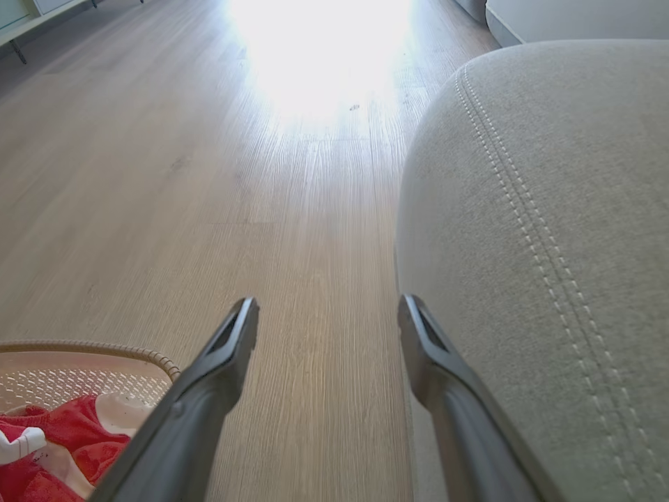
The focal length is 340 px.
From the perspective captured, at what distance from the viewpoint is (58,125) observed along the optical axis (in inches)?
40.48

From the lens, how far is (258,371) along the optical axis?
47.8cm

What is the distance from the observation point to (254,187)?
0.762 m

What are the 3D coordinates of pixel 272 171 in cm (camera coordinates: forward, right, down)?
(80.0, -14.5, -18.3)

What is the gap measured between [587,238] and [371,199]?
577mm

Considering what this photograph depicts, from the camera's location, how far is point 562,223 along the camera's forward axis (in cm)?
16.6

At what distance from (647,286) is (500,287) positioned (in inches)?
2.28

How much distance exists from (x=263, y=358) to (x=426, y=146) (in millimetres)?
355

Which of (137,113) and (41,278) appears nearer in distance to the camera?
(41,278)

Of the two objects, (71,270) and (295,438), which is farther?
(71,270)

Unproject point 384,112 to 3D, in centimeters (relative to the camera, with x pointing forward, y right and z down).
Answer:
(96.3, 13.9, -38.4)

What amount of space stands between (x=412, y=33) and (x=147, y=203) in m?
1.229

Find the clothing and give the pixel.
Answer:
(19, 447)

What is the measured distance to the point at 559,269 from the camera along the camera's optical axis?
15.4 centimetres

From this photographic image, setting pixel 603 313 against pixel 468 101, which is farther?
pixel 468 101

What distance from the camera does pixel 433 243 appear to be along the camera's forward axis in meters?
0.268

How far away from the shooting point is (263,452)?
1.340 ft

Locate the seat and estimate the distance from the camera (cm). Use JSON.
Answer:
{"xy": [611, 210], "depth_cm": 15.9}

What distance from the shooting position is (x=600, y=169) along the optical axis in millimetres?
177
